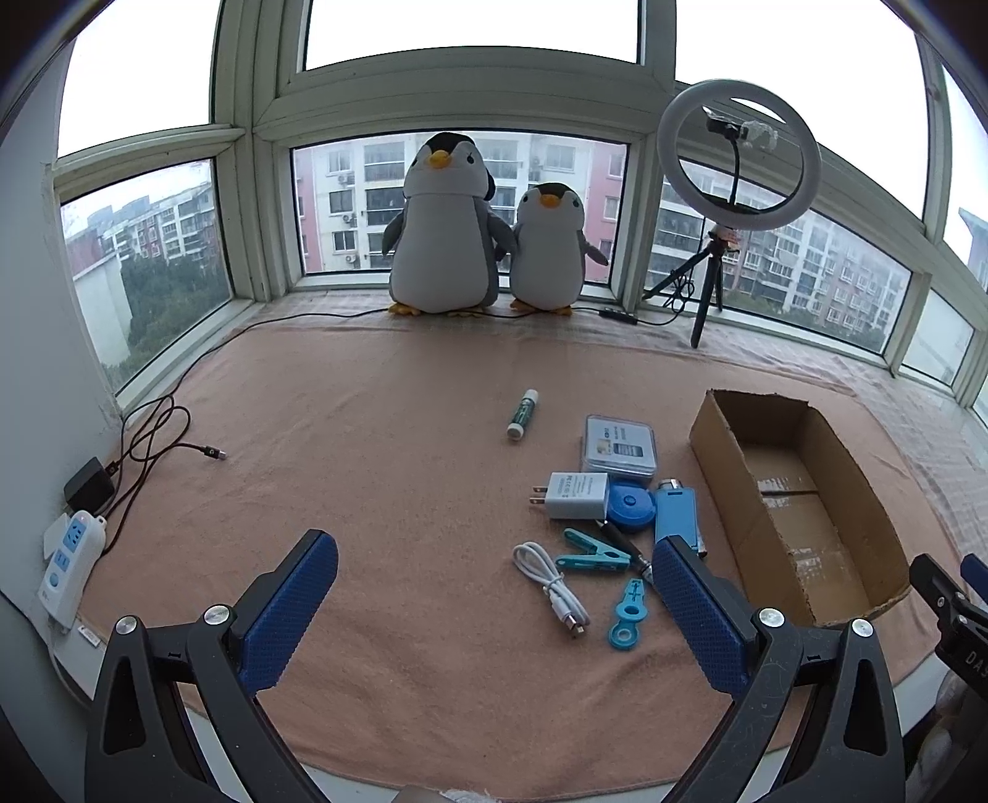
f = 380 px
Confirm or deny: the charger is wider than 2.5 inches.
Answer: no
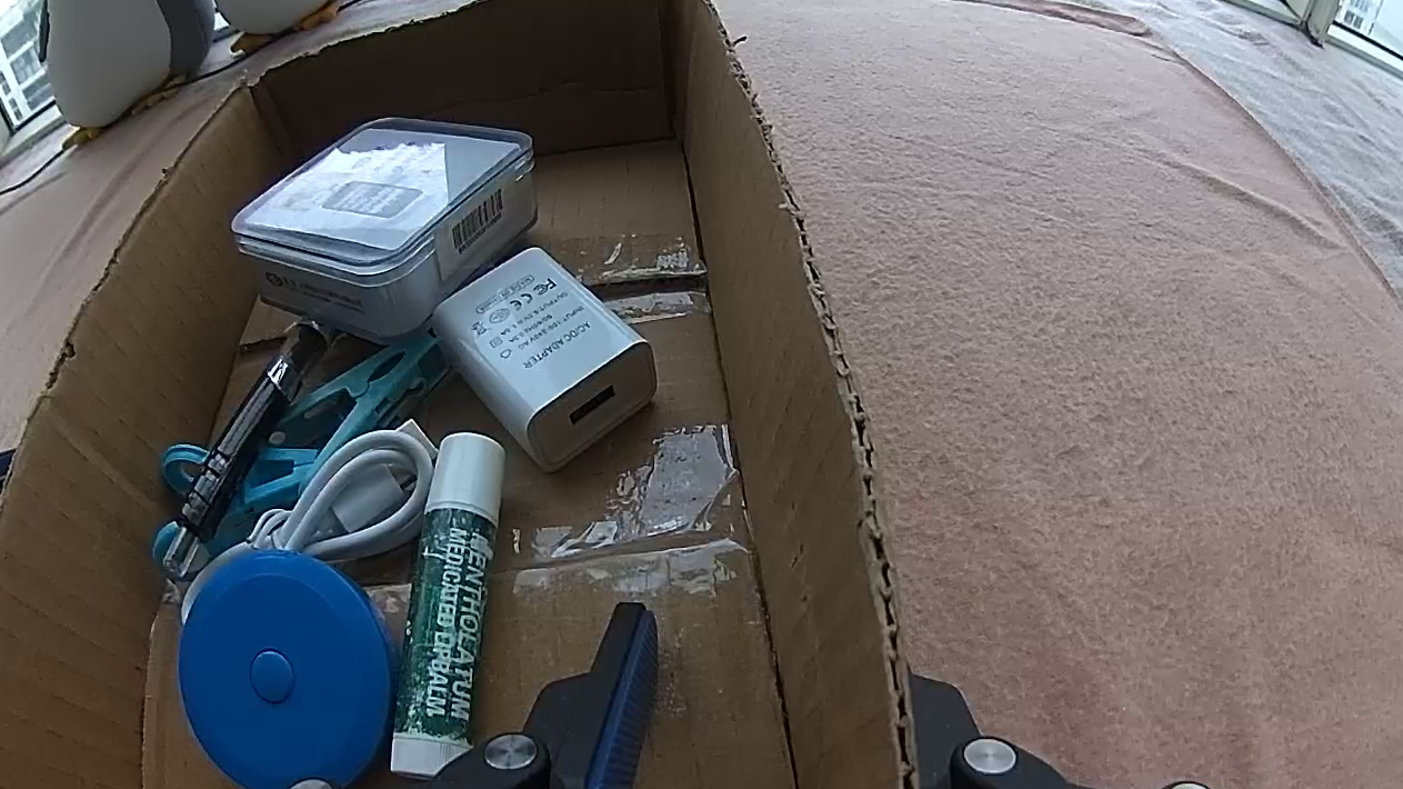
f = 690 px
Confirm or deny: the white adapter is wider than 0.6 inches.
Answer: yes
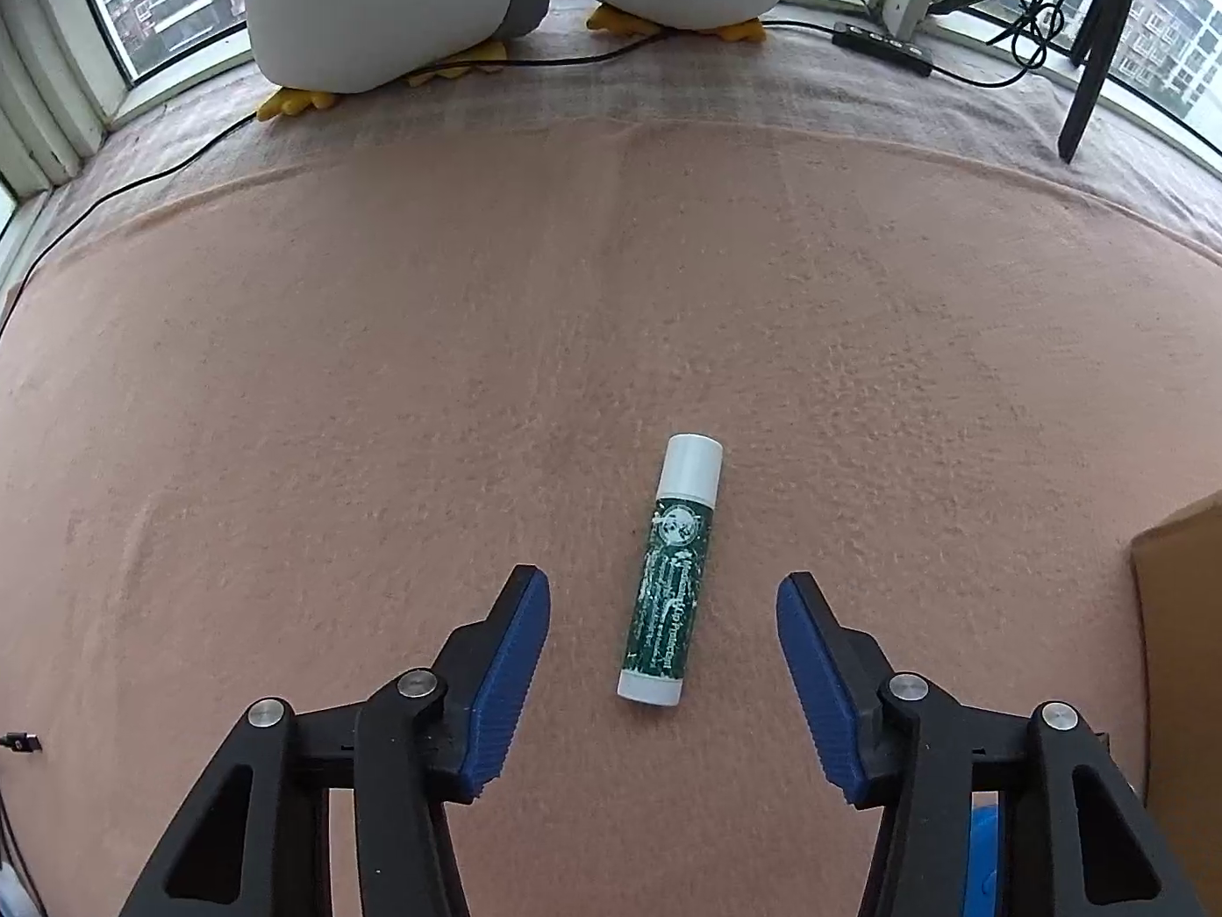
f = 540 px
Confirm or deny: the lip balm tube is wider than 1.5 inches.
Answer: no
